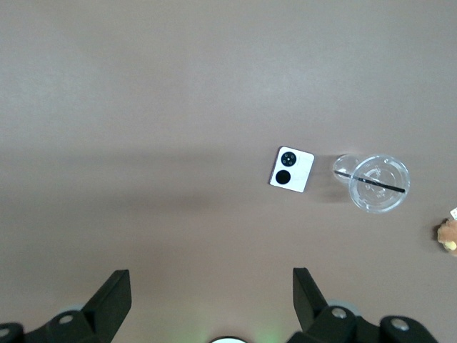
Need the left-right offset of the phone at column 294, row 163 wrt the fingertips. Measure in centimetres. Answer in JSON. Positive means right.
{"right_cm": 15.0}
Distance the end effector must still advance to draw level with the phone at column 294, row 163? Measure in centimetres. Answer in JSON.
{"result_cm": 42.2}
